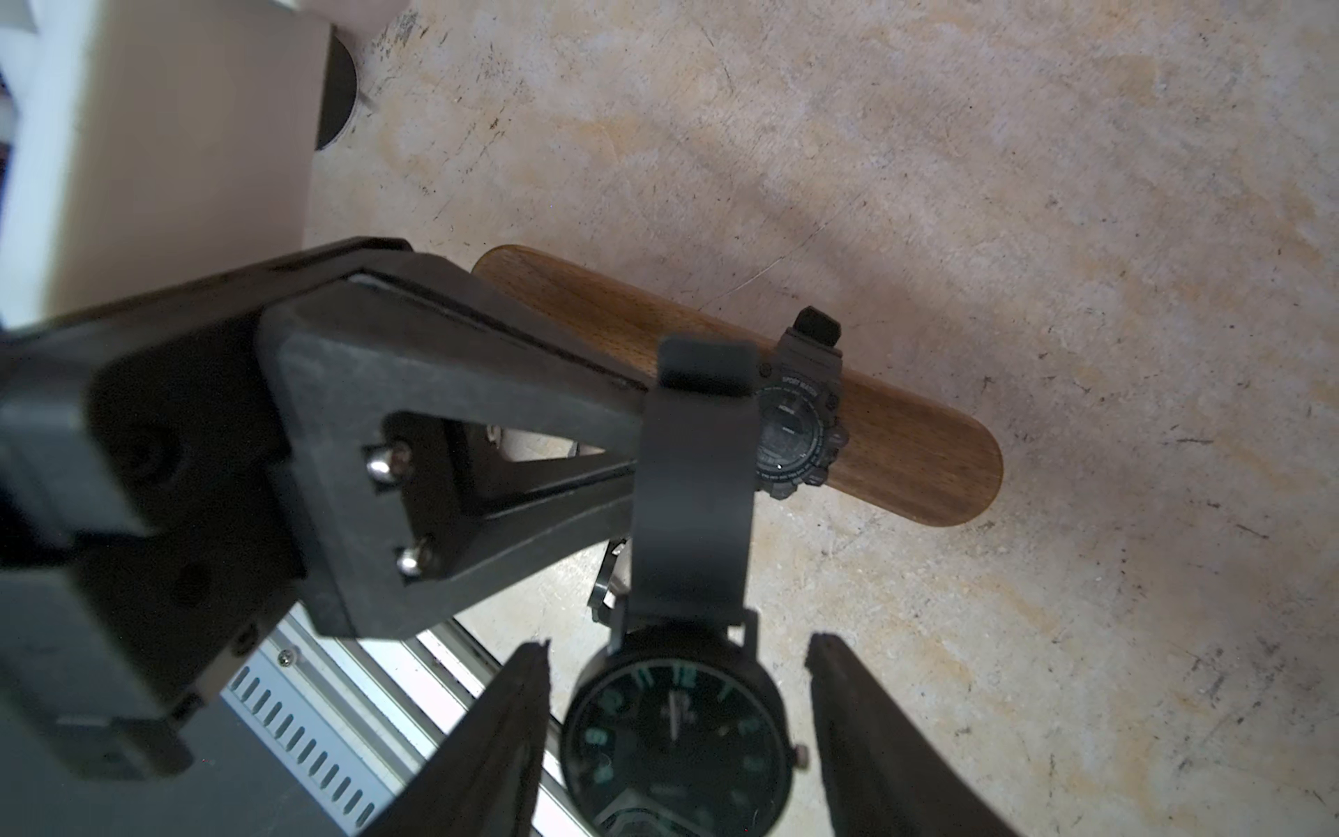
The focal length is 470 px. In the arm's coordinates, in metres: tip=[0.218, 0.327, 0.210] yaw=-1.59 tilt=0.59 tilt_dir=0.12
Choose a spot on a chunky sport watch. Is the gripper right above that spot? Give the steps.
Chunky sport watch: pixel (793, 434)
Spot straight below the gripper: (676, 679)
Error right in the image ≈ 0.039 m
Error up in the image ≈ 0.053 m
Image right, in the arm's axes = (cos(yaw), sin(yaw)) = (cos(-1.59), sin(-1.59)) = (-0.019, -1.000)
Image up, in the arm's axes = (-sin(yaw), cos(yaw)) = (1.000, -0.019)
Move = error right × image right + error up × image up = 0.039 × (-0.019, -1.000) + 0.053 × (1.000, -0.019) = (0.052, -0.040) m
New position = tip + move = (0.218, 0.327) + (0.052, -0.040) = (0.270, 0.287) m
Length of the move = √(0.052² + (-0.040)²) = 0.066 m
Lined up (within 0.02 m)? 0.066 ≥ 0.02, so no
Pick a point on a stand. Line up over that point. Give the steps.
Stand: pixel (905, 448)
Spot straight below the gripper: (676, 679)
Error right in the image ≈ 0.089 m
Error up in the image ≈ 0.049 m
Image right, in the arm's axes = (cos(yaw), sin(yaw)) = (cos(-1.59), sin(-1.59)) = (-0.019, -1.000)
Image up, in the arm's axes = (-sin(yaw), cos(yaw)) = (1.000, -0.019)
Move = error right × image right + error up × image up = 0.089 × (-0.019, -1.000) + 0.049 × (1.000, -0.019) = (0.047, -0.090) m
New position = tip + move = (0.218, 0.327) + (0.047, -0.090) = (0.265, 0.237) m
Length of the move = √(0.047² + (-0.090)²) = 0.102 m
Lined up already (within 0.02 m)? 0.102 ≥ 0.02, so no
